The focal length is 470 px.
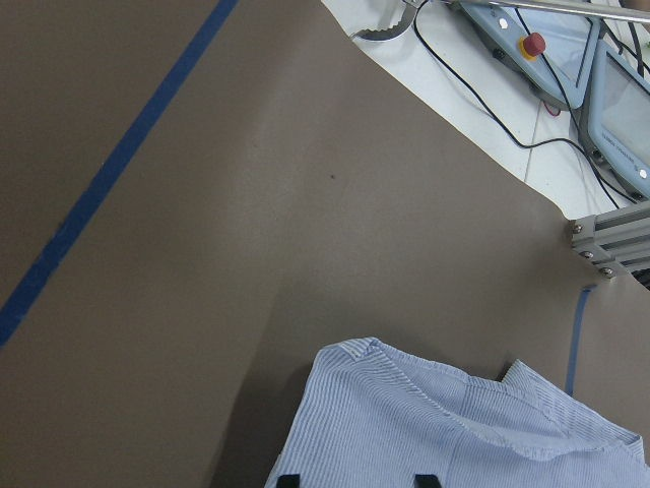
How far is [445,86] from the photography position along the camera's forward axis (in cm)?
58.4

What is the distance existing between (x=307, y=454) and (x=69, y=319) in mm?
141

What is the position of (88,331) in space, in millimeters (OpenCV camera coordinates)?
(-117, 42, 234)

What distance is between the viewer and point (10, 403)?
8.33 inches

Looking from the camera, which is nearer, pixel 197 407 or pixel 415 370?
pixel 197 407

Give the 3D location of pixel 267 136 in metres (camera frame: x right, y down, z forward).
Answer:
(-0.038, -0.073, 0.314)

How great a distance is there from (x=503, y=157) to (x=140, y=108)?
1.565 feet

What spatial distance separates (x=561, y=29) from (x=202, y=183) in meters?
0.658

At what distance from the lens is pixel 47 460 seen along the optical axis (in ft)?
0.700

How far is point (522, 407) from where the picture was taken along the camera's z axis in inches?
14.48

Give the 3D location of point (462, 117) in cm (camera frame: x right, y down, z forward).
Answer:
(17.0, -16.1, 58.7)

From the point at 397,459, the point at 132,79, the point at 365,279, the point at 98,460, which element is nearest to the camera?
the point at 98,460

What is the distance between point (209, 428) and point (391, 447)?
0.115m

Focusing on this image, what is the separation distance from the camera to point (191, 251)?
270 mm

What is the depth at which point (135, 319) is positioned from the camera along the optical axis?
24.7cm

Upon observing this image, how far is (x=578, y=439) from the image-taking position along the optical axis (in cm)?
39.3

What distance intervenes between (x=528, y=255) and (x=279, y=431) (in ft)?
0.909

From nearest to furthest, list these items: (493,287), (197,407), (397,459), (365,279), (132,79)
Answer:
(197,407) < (132,79) < (397,459) < (365,279) < (493,287)

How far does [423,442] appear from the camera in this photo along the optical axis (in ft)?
1.014

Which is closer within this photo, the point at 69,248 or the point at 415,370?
the point at 69,248

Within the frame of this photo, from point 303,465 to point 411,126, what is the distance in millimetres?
267

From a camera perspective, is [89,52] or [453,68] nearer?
[89,52]

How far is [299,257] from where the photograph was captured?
1.001 feet
